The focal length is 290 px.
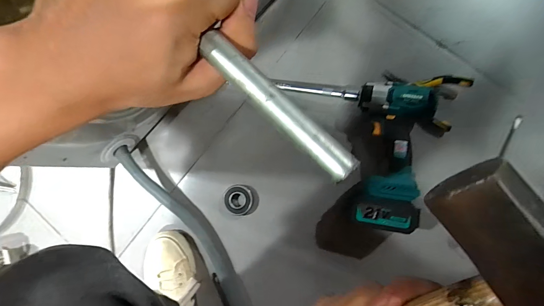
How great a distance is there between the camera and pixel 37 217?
64.0 cm

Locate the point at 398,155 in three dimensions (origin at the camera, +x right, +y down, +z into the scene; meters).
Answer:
(0.215, 0.005, 0.496)

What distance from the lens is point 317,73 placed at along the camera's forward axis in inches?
23.25

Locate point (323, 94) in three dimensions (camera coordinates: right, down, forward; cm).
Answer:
(9.7, -11.0, 54.9)

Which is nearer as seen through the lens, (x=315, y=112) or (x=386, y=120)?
(x=386, y=120)

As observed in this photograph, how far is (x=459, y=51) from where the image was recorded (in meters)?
0.570

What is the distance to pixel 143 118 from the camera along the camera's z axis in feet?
1.633

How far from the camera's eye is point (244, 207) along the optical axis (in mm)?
570

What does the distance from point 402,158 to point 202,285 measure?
0.448m

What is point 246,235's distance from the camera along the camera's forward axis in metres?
0.587

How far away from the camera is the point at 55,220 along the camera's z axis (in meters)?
0.637

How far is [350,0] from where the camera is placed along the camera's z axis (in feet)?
1.928

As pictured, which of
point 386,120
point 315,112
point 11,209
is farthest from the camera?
point 11,209

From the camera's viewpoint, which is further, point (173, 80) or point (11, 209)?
point (11, 209)

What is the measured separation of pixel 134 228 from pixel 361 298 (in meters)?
0.578

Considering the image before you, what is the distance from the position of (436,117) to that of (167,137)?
0.537m

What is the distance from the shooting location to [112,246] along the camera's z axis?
0.613 meters

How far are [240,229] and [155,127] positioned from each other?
0.282 meters

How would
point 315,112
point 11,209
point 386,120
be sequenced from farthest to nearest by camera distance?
point 11,209, point 315,112, point 386,120

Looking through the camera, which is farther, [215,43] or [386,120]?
[386,120]

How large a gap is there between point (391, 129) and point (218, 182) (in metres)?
0.352

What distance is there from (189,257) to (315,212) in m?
0.264

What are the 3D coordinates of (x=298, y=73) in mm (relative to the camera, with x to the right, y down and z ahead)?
(53, -163, 593)
